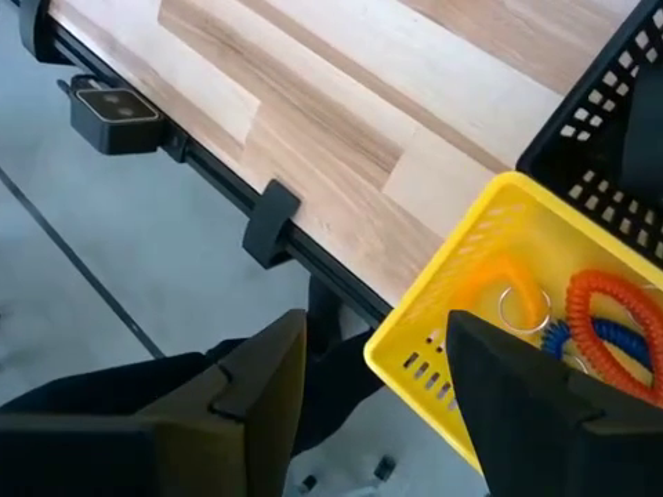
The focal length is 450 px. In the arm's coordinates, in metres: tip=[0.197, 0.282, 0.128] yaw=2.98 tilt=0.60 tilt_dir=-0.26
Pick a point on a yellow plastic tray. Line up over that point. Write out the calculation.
Yellow plastic tray: at (520, 222)
Where the gripper would land: (504, 229)
Gap right in the picture ≈ 0.003 m
Gap up in the picture ≈ -0.001 m
Picture right, in the arm's axes = (cos(yaw), sin(yaw)) = (cos(2.98), sin(2.98)) = (-0.987, 0.161)
Picture up, in the arm's axes = (-sin(yaw), cos(yaw)) = (-0.161, -0.987)
Move = gap right × picture right + gap up × picture up = 0.003 × (-0.987, 0.161) + (-0.001) × (-0.161, -0.987) = (-0.003, 0.001) m
New position = tip + move = (0.197, 0.282) + (-0.003, 0.001) = (0.194, 0.283) m
Length of the move = √((-0.003)² + 0.001²) = 0.003 m
Already lined up (within 0.02 m)? 0.003 < 0.02, so yes
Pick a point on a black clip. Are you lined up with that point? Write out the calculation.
Black clip: at (268, 228)
Where the gripper would land: (504, 229)
Gap right in the picture ≈ -0.153 m
Gap up in the picture ≈ -0.025 m
Picture right, in the arm's axes = (cos(yaw), sin(yaw)) = (cos(2.98), sin(2.98)) = (-0.987, 0.161)
Picture up, in the arm's axes = (-sin(yaw), cos(yaw)) = (-0.161, -0.987)
Move = gap right × picture right + gap up × picture up = -0.153 × (-0.987, 0.161) + (-0.025) × (-0.161, -0.987) = (0.155, 0.000) m
New position = tip + move = (0.197, 0.282) + (0.155, 0.000) = (0.352, 0.282) m
Length of the move = √(0.155² + 0.000²) = 0.155 m
Lined up (within 0.02 m)? 0.155 ≥ 0.02, so no
